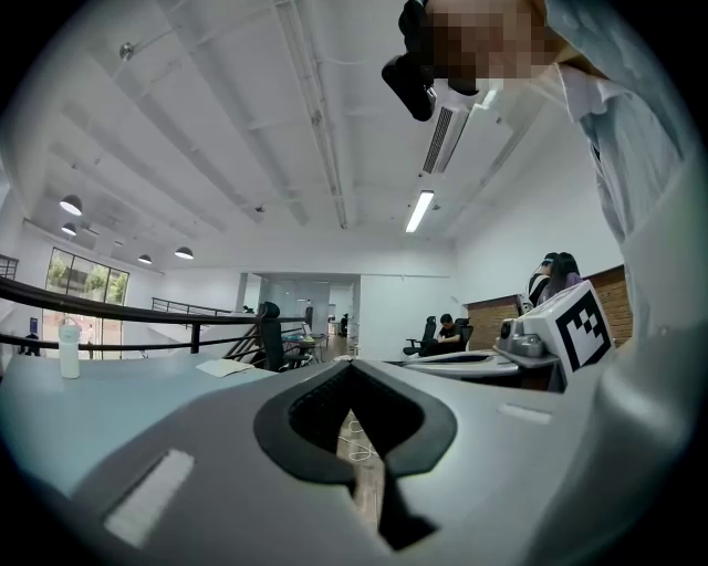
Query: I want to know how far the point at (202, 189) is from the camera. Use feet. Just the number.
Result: 9.8
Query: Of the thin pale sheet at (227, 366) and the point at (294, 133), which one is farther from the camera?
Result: point at (294, 133)
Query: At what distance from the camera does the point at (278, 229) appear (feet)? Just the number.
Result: 15.2
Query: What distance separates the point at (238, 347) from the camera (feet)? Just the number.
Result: 10.5
